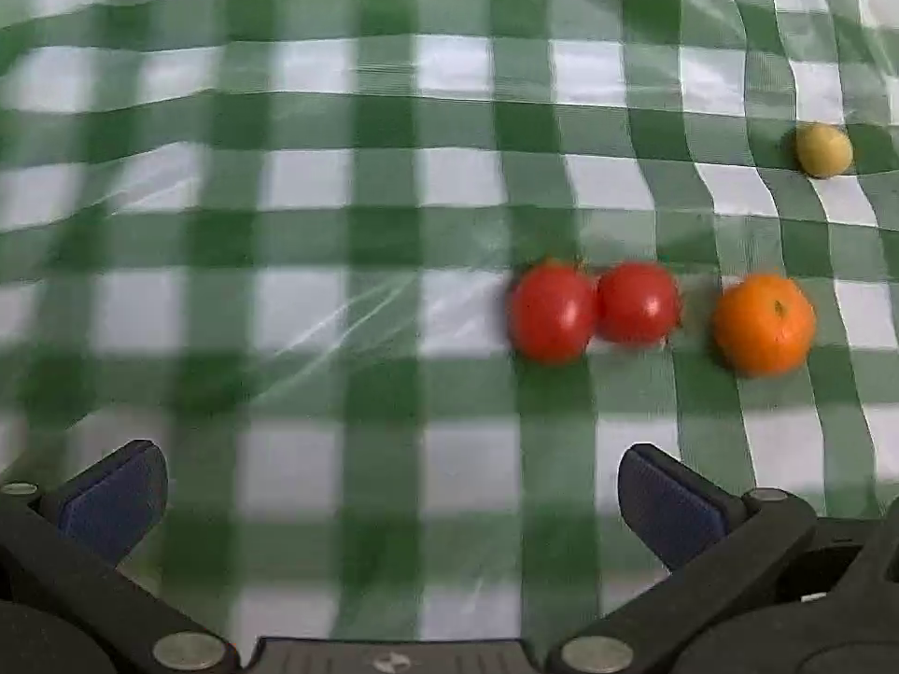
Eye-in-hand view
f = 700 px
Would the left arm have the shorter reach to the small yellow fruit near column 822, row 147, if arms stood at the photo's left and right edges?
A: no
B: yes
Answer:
A
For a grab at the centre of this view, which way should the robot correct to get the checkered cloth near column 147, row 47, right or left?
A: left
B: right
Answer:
A
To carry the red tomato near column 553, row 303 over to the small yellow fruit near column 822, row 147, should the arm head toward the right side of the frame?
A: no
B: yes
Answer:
B
